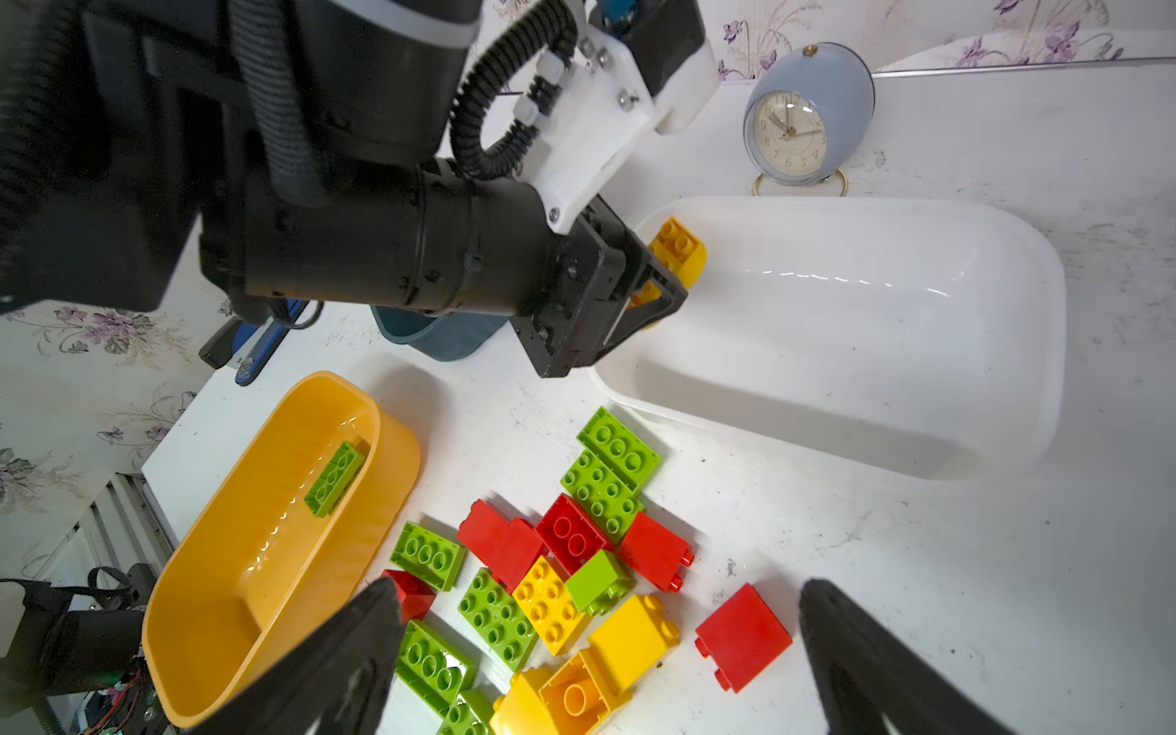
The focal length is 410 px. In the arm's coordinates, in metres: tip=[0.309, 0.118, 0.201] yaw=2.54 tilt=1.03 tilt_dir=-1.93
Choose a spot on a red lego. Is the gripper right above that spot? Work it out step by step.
Red lego: pixel (745, 636)
Spot straight below the gripper: (709, 608)
Error right in the picture ≈ 0.021 m
Error up in the picture ≈ -0.012 m
Picture right, in the arm's axes = (cos(yaw), sin(yaw)) = (cos(2.54), sin(2.54)) = (-0.824, 0.566)
Picture up, in the arm's axes = (-sin(yaw), cos(yaw)) = (-0.566, -0.824)
Move = error right * picture right + error up * picture up = 0.021 * (-0.824, 0.566) + (-0.012) * (-0.566, -0.824) = (-0.011, 0.022) m
Target = tip + move = (0.309, 0.118) + (-0.011, 0.022) = (0.298, 0.140) m
Length of the move = sqrt((-0.011)^2 + 0.022^2) = 0.025 m
Lined up (within 0.02 m)? 0.025 >= 0.02, so no
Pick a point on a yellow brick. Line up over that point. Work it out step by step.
Yellow brick: pixel (634, 636)
Spot straight below the gripper: (709, 608)
Error right in the picture ≈ -0.039 m
Error up in the picture ≈ -0.014 m
Picture right, in the arm's axes = (cos(yaw), sin(yaw)) = (cos(2.54), sin(2.54)) = (-0.824, 0.566)
Picture up, in the arm's axes = (-sin(yaw), cos(yaw)) = (-0.566, -0.824)
Move = error right * picture right + error up * picture up = -0.039 * (-0.824, 0.566) + (-0.014) * (-0.566, -0.824) = (0.040, -0.011) m
Target = tip + move = (0.309, 0.118) + (0.040, -0.011) = (0.349, 0.107) m
Length of the move = sqrt(0.040^2 + (-0.011)^2) = 0.041 m
Lined up before the move (within 0.02 m)? 0.041 >= 0.02, so no
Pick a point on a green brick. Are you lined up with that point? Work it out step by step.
Green brick: pixel (426, 555)
Spot straight below the gripper: (709, 608)
Error right in the picture ≈ -0.220 m
Error up in the picture ≈ 0.038 m
Picture right, in the arm's axes = (cos(yaw), sin(yaw)) = (cos(2.54), sin(2.54)) = (-0.824, 0.566)
Picture up, in the arm's axes = (-sin(yaw), cos(yaw)) = (-0.566, -0.824)
Move = error right * picture right + error up * picture up = -0.220 * (-0.824, 0.566) + 0.038 * (-0.566, -0.824) = (0.160, -0.156) m
Target = tip + move = (0.309, 0.118) + (0.160, -0.156) = (0.469, -0.038) m
Length of the move = sqrt(0.160^2 + (-0.156)^2) = 0.223 m
Lined up (within 0.02 m)? 0.223 >= 0.02, so no
